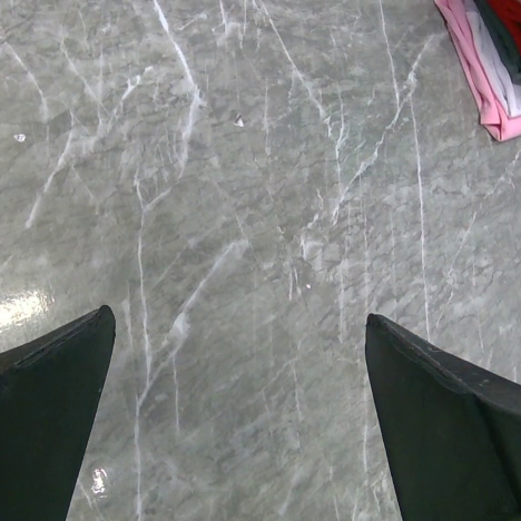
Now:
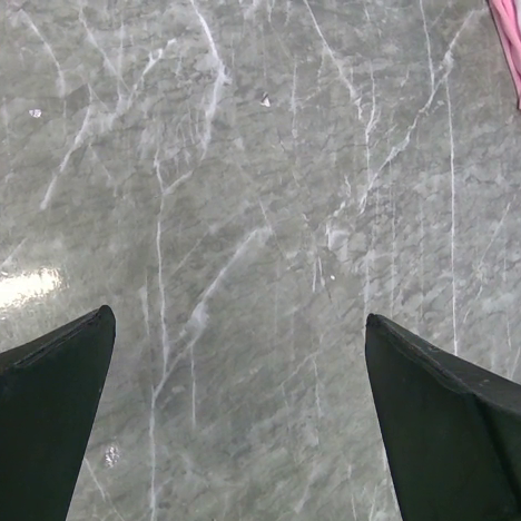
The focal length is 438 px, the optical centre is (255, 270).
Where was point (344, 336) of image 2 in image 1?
[321, 342]
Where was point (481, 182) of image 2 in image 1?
[448, 192]
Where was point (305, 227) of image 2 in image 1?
[280, 239]
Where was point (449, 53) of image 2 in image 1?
[412, 74]
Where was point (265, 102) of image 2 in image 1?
[239, 123]
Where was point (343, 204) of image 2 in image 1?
[316, 216]
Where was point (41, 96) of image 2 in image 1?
[25, 121]
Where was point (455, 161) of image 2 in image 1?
[422, 174]
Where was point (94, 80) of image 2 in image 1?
[75, 106]
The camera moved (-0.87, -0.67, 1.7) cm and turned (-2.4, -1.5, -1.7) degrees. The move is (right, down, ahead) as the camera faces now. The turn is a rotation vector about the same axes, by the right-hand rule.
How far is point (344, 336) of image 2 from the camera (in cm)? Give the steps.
Same point in image 1: (321, 342)
Lens distortion: small
Without the rotation = (321, 342) rotated by (2.4, 1.5, 1.7) degrees = (330, 326)
Shift in x = 330 - 344 = -14 px
Pixels from centre = 330 - 255 = 75 px
Depth = (focal length × move right - pixels from centre × move ahead) / shift = (438 × (-0.87) - 75 × 1.7) / (-14) = (-381.06 - 127.5) / (-14) = -508.56 / (-14) = 36.3 cm
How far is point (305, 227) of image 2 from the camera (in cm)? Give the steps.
Same point in image 1: (280, 239)
Lens distortion: small
Without the rotation = (280, 239) rotated by (2.4, 1.5, 1.7) degrees = (293, 221)
Shift in x = 293 - 305 = -12 px
Pixels from centre = 293 - 255 = 38 px
Depth = (focal length × move right - pixels from centre × move ahead) / shift = (438 × (-0.87) - 38 × 1.7) / (-12) = (-381.06 - 64.6) / (-12) = -445.66 / (-12) = 37.1 cm
